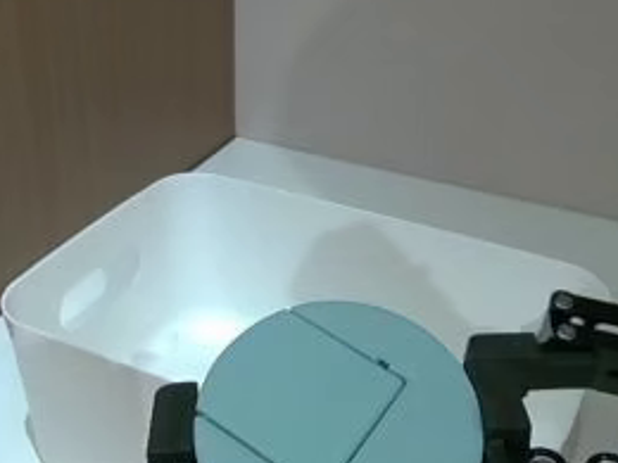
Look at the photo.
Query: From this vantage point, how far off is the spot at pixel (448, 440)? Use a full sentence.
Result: The range from the camera to the spot at pixel (448, 440) is 170 mm.
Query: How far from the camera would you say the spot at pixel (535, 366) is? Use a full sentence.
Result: Measured from the camera, the spot at pixel (535, 366) is 243 mm away.
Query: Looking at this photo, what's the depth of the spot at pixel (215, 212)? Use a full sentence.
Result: The spot at pixel (215, 212) is at a depth of 640 mm.
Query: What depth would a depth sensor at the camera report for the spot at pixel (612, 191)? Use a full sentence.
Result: The spot at pixel (612, 191) sits 811 mm from the camera.
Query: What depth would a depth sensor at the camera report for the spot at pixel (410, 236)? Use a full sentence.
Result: The distance between the lens and the spot at pixel (410, 236) is 574 mm.
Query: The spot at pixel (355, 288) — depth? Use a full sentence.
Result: From the look of it, the spot at pixel (355, 288) is 615 mm from the camera.
